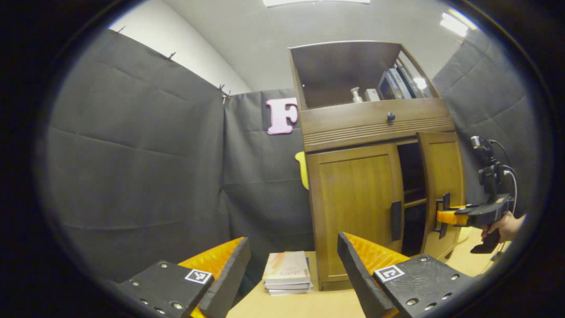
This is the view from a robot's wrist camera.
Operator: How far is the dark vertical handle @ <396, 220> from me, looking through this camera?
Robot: About 15.6 inches
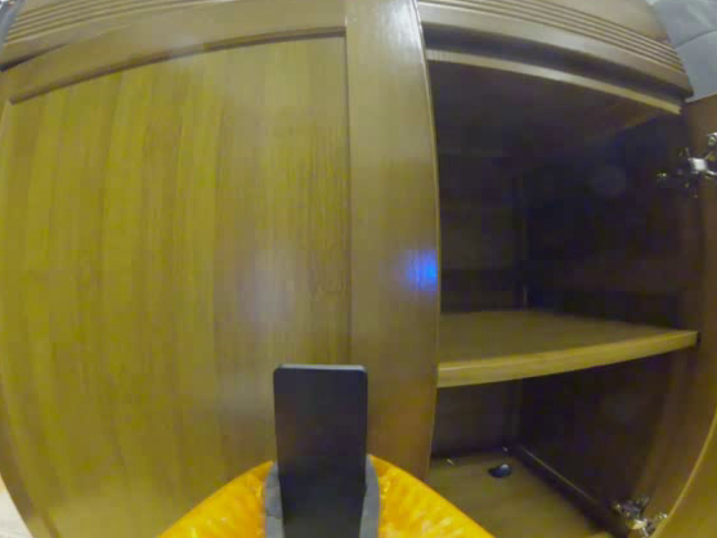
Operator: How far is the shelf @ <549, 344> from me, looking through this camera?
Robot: About 12.9 inches
